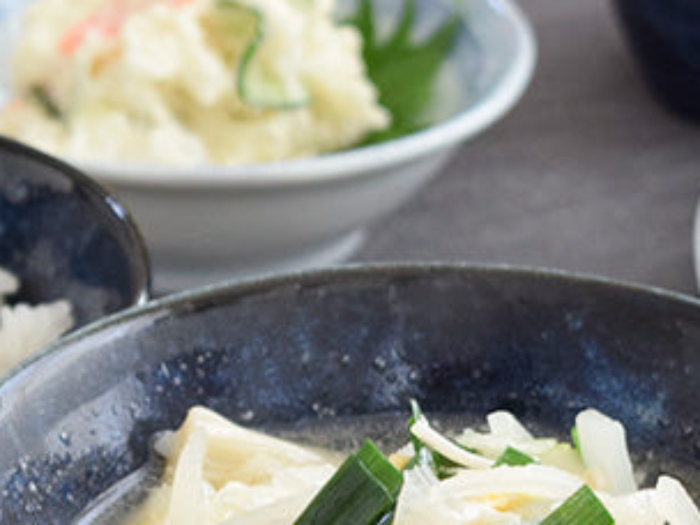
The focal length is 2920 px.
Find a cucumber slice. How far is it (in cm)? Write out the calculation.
Position in the image: (256, 63)
Edges: (226, 1), (282, 109)
Size in pixels = sqrt((282 - 226)^2 + (109 - 1)^2) = 122 px
Physical size ≈ 2.5 cm
Distance from the camera = focal length * physical size / size in pixels = 2920 * 2.5 / 122 = 59.8 cm
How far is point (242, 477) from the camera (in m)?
0.395
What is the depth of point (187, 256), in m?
0.584
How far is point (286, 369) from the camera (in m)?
0.410
